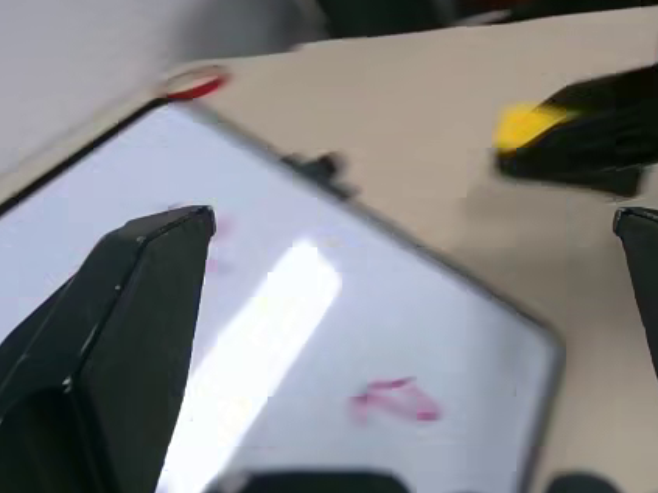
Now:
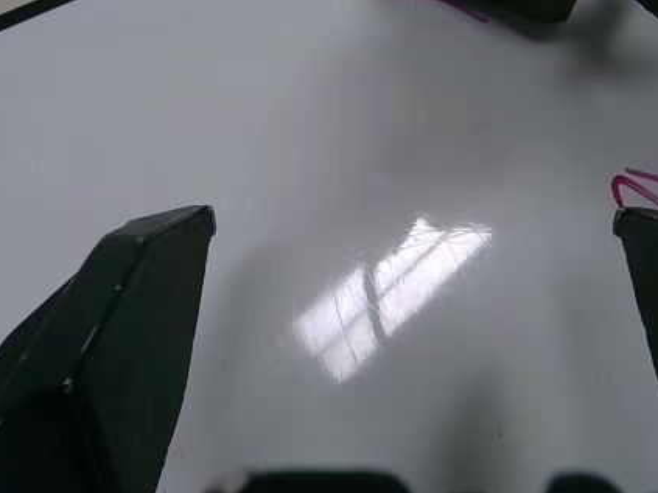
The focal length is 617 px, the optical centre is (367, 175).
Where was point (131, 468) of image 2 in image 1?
on the gripper
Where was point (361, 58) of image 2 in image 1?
hidden
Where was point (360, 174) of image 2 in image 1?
hidden
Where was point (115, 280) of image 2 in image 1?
on the gripper
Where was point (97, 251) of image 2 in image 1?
on the gripper
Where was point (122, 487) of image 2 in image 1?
on the gripper
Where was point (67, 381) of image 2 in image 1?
on the gripper
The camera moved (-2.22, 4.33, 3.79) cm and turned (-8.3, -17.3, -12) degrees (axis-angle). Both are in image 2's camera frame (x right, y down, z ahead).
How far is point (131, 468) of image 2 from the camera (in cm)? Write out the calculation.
In image 1: it moves with the camera, so can't triangulate
Estimated depth ~ 6.9 cm
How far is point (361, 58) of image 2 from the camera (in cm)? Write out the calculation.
In image 1: hidden, so can't triangulate
Estimated depth ~ 17.7 cm
